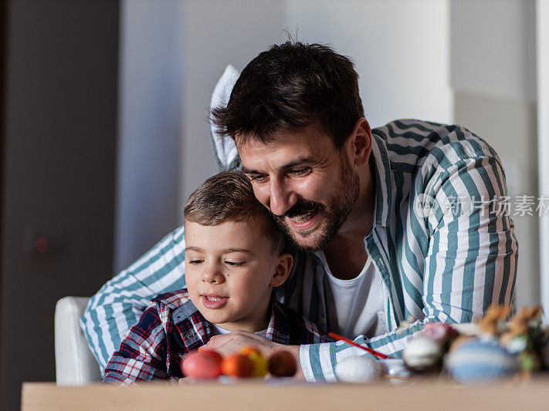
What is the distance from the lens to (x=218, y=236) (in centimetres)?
136

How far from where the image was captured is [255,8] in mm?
2645

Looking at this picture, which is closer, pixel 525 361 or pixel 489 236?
pixel 525 361

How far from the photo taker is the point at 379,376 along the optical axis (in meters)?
0.72

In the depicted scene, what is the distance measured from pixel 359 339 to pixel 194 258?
37 centimetres

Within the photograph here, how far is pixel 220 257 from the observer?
135 cm

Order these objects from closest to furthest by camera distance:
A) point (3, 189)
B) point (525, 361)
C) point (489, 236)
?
point (525, 361) → point (489, 236) → point (3, 189)

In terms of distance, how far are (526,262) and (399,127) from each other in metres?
1.42

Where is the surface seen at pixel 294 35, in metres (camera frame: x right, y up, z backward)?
(0.08, 0.68, -2.72)

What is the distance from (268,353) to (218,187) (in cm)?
43

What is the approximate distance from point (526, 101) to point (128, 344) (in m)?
2.01

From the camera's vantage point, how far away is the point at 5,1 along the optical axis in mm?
2501

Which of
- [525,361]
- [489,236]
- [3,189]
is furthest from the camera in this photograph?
[3,189]

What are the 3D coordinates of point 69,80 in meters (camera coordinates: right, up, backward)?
(-0.77, 0.47, -2.59)

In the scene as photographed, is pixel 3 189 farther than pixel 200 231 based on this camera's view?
Yes

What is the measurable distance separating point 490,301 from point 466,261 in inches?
3.5

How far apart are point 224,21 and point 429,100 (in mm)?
802

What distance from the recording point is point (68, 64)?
259 cm

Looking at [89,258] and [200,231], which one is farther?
[89,258]

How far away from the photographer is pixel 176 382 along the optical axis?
3.90 feet

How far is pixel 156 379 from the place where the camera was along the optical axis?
1.30 metres

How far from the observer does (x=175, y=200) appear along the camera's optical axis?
238 cm

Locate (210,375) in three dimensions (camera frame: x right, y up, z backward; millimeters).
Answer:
(-65, -171, -690)
